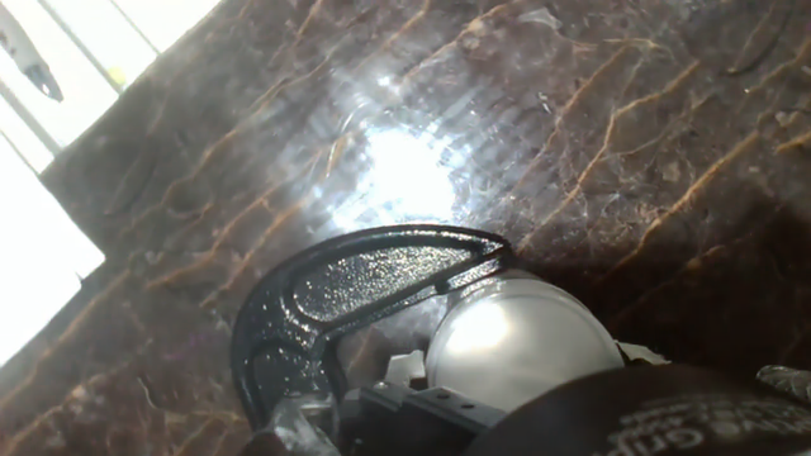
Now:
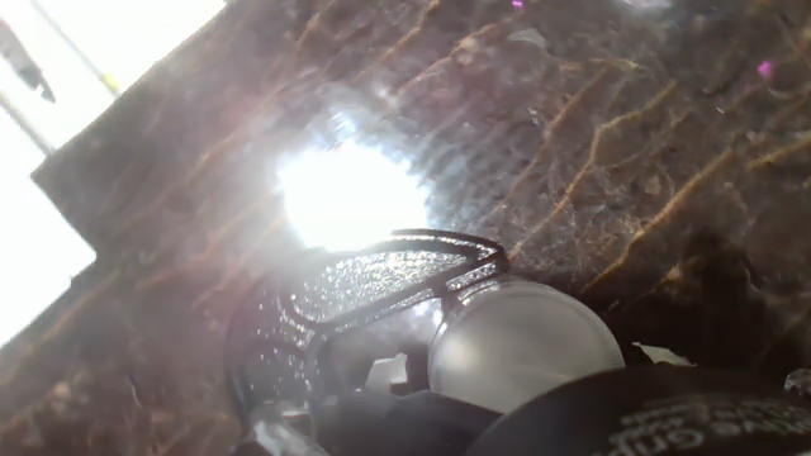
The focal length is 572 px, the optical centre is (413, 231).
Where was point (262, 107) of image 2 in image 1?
[263, 100]
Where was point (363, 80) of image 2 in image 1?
[365, 68]
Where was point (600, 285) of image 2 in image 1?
[613, 277]
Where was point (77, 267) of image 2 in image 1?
[87, 269]
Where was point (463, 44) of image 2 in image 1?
[470, 27]
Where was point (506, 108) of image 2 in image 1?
[514, 94]
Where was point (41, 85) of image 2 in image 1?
[46, 84]
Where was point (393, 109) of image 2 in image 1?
[396, 98]
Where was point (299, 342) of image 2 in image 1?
[303, 342]
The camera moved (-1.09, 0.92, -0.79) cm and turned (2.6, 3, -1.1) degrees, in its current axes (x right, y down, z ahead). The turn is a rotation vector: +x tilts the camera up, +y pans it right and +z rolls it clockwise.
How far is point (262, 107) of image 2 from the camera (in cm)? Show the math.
In image 1: (263, 100)
Lens distortion: small
With the camera's turn undone = (263, 100) rotated by (-2.6, -3, 1.1) degrees = (234, 122)
Parallax in x = 234 − 262 = -28 px
Pixels from centre = 234 − 413 = -179 px
Depth = (focal length × move right − pixels from centre × move ahead) ÷ parallax = (572 × (-1.09) − (-179) × (-0.79)) ÷ (-28) = (-623.48 − 141.41) ÷ (-28) = -764.89 ÷ (-28) = 27.3 cm
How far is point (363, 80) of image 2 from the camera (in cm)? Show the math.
In image 1: (365, 68)
Lens distortion: small
With the camera's turn undone = (365, 68) rotated by (-2.6, -3, 1.1) degrees = (338, 94)
Parallax in x = 338 − 363 = -25 px
Pixels from centre = 338 − 413 = -75 px
Depth = (focal length × move right − pixels from centre × move ahead) ÷ parallax = (572 × (-1.09) − (-75) × (-0.79)) ÷ (-25) = (-623.48 − 59.25) ÷ (-25) = -682.73 ÷ (-25) = 27.3 cm
